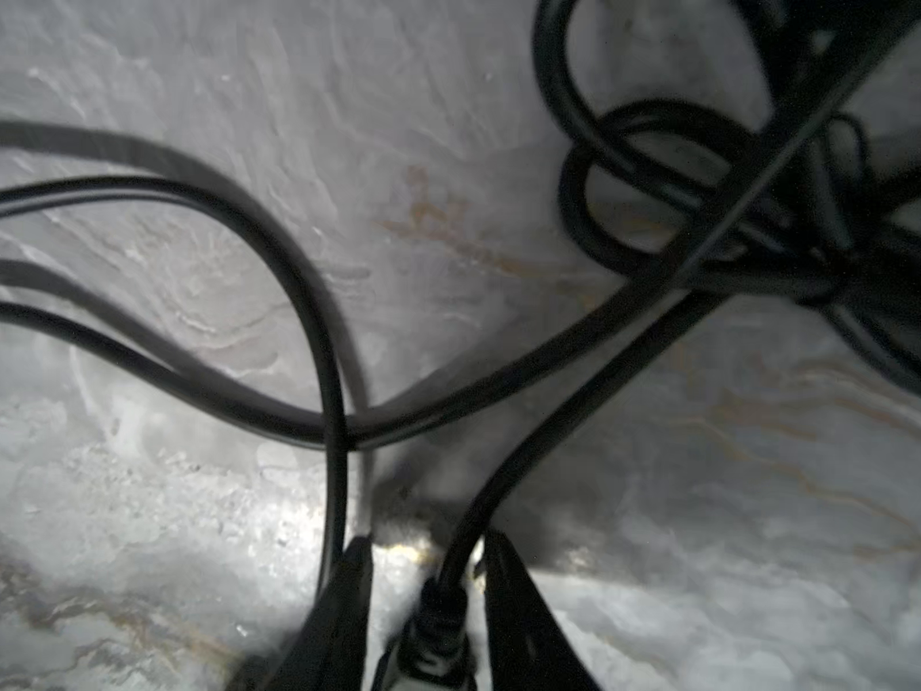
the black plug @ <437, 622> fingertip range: 1.3 cm
